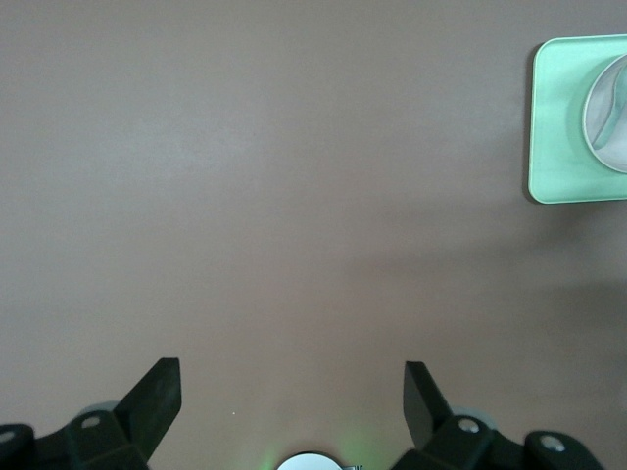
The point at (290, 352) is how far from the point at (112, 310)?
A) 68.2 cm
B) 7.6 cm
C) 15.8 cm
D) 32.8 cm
D)
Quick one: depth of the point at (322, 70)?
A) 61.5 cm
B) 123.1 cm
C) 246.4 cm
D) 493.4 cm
A)
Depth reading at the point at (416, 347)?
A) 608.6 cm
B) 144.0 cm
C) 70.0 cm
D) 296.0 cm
C)
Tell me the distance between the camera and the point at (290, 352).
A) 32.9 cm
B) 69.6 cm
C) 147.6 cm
B)
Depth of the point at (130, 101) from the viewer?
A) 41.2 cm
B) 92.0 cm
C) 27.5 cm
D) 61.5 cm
D)
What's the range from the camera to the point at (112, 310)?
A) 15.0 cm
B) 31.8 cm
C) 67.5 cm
C)
